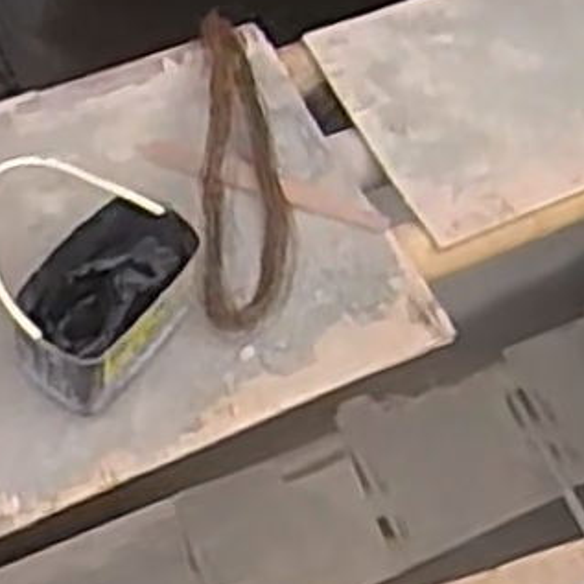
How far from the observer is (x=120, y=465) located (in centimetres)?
133.0

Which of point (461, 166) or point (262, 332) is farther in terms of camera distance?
point (461, 166)

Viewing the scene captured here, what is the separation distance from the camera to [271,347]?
4.593ft

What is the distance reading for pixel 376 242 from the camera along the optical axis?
1485mm

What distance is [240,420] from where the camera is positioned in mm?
1372

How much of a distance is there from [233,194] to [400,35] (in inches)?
12.65

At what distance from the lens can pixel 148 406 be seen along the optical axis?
1368mm

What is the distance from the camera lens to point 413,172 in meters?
1.562

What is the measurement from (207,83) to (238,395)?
1.252ft

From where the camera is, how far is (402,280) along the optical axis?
1465 mm

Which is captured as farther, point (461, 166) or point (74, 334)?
point (461, 166)

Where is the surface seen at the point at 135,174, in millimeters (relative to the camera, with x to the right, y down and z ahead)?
(-175, -131, 1483)

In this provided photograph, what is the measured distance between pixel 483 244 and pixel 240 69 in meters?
0.342

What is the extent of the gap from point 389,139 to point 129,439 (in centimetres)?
49.1

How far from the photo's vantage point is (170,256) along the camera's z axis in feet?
4.304

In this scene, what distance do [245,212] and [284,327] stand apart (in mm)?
143

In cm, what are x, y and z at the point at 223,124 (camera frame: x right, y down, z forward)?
(-7.7, -19.0, 151.2)

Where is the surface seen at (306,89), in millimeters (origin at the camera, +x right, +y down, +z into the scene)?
(18, -245, 1613)

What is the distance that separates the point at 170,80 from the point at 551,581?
27.00 inches

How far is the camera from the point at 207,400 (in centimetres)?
137.1
